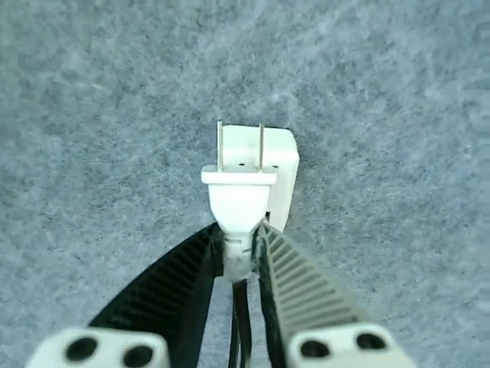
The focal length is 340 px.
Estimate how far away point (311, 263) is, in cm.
10.6
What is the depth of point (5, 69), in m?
0.127
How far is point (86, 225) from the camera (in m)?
0.165
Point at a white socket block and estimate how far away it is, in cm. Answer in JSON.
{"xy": [240, 139], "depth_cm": 12.5}
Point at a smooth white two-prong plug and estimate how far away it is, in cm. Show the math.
Pixel: (239, 188)
Endpoints: (210, 205), (269, 191)
Size in pixels = sqrt((269 - 210)^2 + (205 - 191)^2) = 61 px
Physical size: about 2.2 cm
Depth = focal length * physical size / size in pixels = 340 * 2.2 / 61 = 12.3 cm
